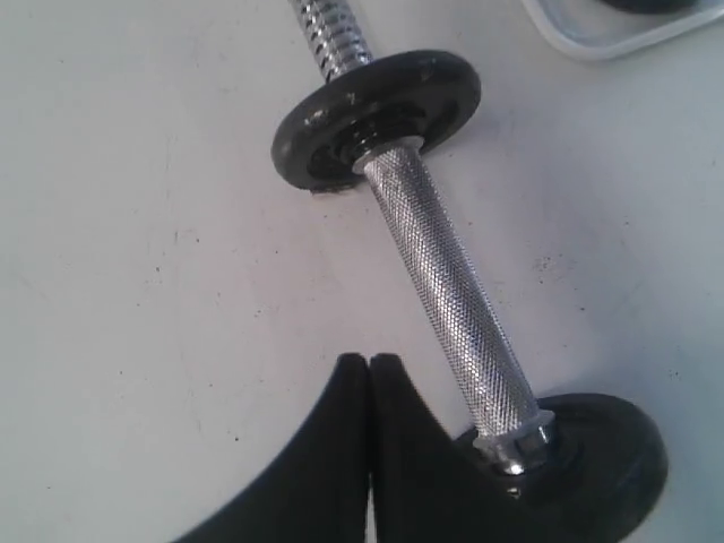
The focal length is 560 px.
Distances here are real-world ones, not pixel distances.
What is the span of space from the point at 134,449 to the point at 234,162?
0.138m

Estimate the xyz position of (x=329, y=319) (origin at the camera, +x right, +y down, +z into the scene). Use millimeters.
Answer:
(-14, 35, 263)

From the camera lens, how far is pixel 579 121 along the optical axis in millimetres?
300

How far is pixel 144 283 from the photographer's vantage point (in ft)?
0.848

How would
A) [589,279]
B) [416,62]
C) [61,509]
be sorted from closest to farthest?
[416,62]
[61,509]
[589,279]

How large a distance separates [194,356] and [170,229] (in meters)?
0.061

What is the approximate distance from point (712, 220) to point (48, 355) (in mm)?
327

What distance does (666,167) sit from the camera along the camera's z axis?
0.295 m

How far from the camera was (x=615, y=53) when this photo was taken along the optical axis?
309 mm

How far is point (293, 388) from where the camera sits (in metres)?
0.255

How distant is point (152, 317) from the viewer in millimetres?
256

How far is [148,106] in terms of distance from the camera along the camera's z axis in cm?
27.9

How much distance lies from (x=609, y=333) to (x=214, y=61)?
239 mm

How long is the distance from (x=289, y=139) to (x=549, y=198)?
15.1cm

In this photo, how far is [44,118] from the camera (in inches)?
10.71

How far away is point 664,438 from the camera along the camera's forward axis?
0.253m

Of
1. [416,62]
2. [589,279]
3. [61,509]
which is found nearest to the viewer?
[416,62]

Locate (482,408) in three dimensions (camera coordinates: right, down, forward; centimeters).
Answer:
(4.3, 5.8, 19.8)

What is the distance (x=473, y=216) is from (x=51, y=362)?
207 mm

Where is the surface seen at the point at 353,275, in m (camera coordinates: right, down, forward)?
(-0.003, 0.014, 0.269)

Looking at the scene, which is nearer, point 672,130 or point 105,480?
point 105,480

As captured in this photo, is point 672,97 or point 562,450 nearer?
point 562,450
